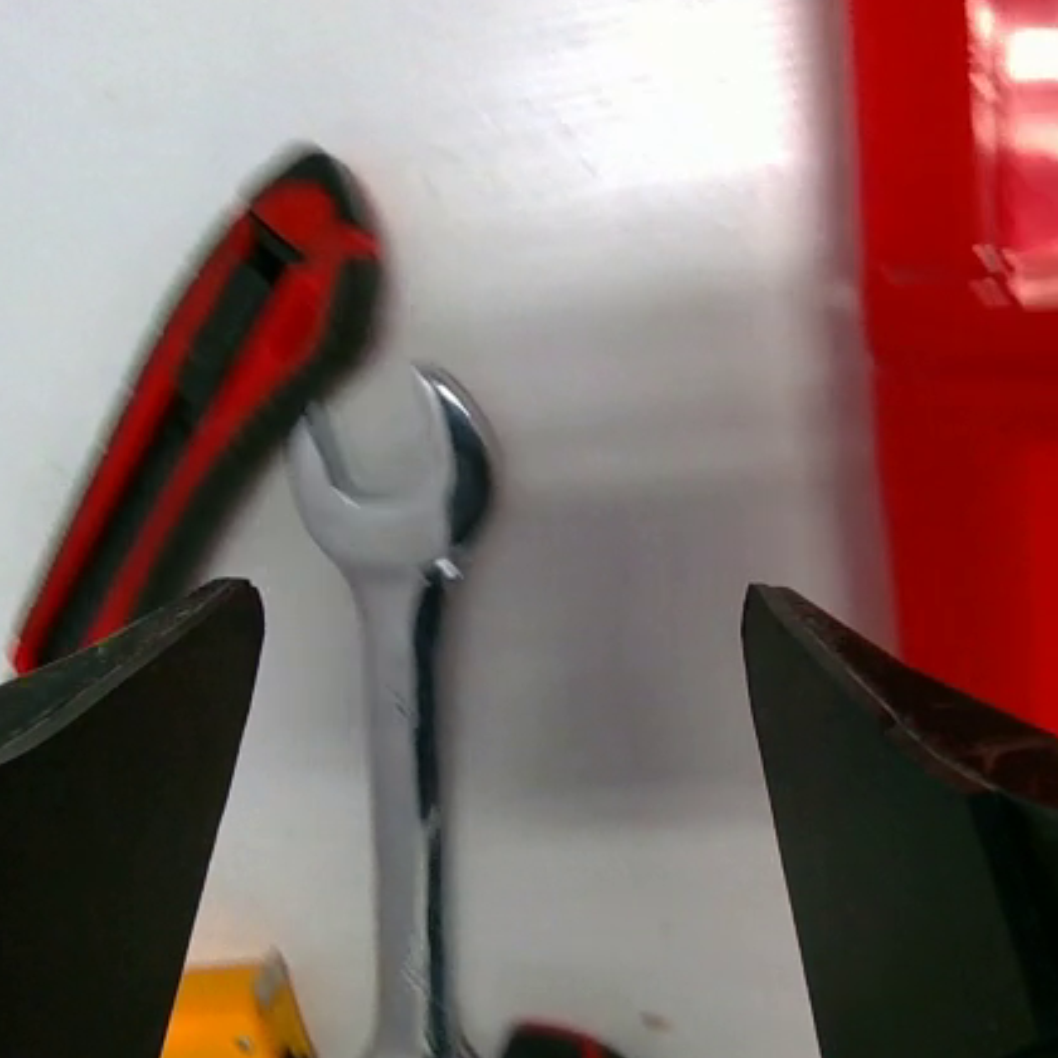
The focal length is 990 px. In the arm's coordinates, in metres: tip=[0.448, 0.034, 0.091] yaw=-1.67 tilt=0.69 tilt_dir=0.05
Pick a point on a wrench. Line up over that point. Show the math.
Wrench: at (396, 547)
Spot straight below the gripper: (554, 501)
Offset right in the image ≈ -0.036 m
Offset up in the image ≈ -0.011 m
Image right, in the arm's axes = (cos(yaw), sin(yaw)) = (cos(-1.67), sin(-1.67)) = (-0.099, -0.995)
Image up, in the arm's axes = (-sin(yaw), cos(yaw)) = (0.995, -0.099)
Move = offset right · image right + offset up · image up = -0.036 · (-0.099, -0.995) + (-0.011) · (0.995, -0.099) = (-0.007, 0.037) m
New position = tip + move = (0.448, 0.034) + (-0.007, 0.037) = (0.441, 0.071) m
Distance to move = √((-0.007)² + 0.037²) = 0.038 m
Lined up to begin with (within 0.02 m)? 0.038 ≥ 0.02, so no
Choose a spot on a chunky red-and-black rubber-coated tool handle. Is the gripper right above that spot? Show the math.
Chunky red-and-black rubber-coated tool handle: at (275, 316)
Spot straight below the gripper: (554, 501)
Offset right in the image ≈ -0.055 m
Offset up in the image ≈ 0.042 m
Image right, in the arm's axes = (cos(yaw), sin(yaw)) = (cos(-1.67), sin(-1.67)) = (-0.099, -0.995)
Image up, in the arm's axes = (-sin(yaw), cos(yaw)) = (0.995, -0.099)
Move = offset right · image right + offset up · image up = -0.055 · (-0.099, -0.995) + 0.042 · (0.995, -0.099) = (0.047, 0.051) m
New position = tip + move = (0.448, 0.034) + (0.047, 0.051) = (0.495, 0.085) m
Distance to move = √(0.047² + 0.051²) = 0.069 m
Lined up (within 0.02 m)? 0.069 ≥ 0.02, so no
